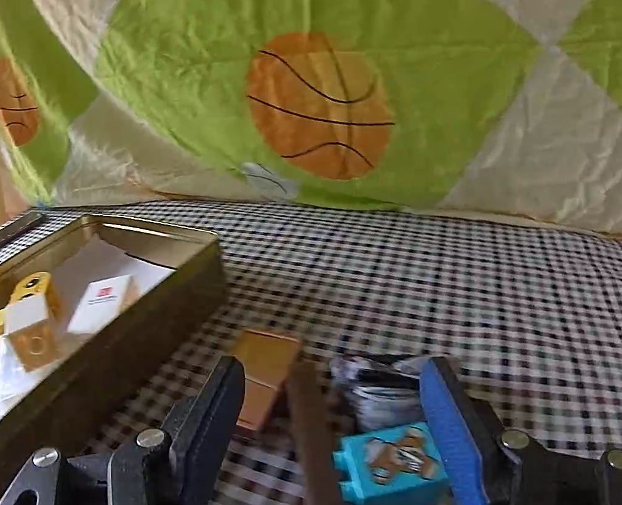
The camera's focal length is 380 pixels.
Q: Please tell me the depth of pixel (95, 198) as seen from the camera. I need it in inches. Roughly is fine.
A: about 20in
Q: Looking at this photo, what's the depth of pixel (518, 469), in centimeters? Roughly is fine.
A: about 6cm
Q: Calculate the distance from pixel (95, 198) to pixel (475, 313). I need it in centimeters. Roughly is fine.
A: about 53cm
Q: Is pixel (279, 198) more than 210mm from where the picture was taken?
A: yes
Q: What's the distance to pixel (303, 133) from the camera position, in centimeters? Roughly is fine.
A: about 38cm
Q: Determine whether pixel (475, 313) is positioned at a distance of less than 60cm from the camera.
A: yes
